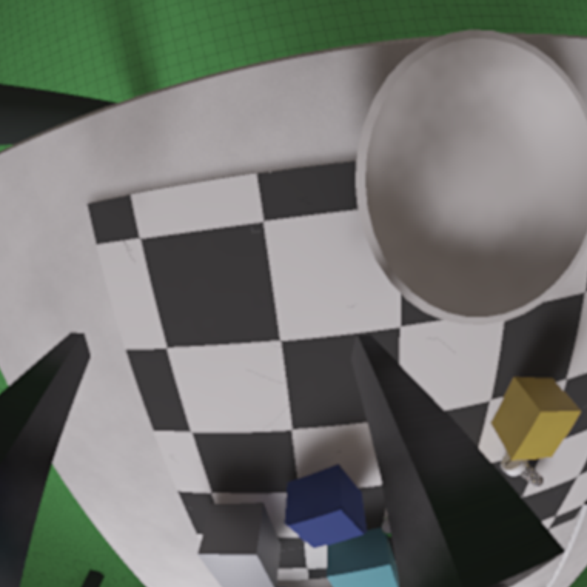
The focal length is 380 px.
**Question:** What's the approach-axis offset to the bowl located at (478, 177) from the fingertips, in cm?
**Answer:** Roughly 2.9 cm.

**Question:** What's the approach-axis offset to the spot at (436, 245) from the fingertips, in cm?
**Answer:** Roughly 2.5 cm.

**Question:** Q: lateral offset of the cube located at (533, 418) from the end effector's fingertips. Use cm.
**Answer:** 14.0 cm right.

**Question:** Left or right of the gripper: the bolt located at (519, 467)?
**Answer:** Right.

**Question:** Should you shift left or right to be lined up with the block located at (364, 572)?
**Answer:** Right.

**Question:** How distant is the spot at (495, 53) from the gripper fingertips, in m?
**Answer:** Roughly 0.143 m.

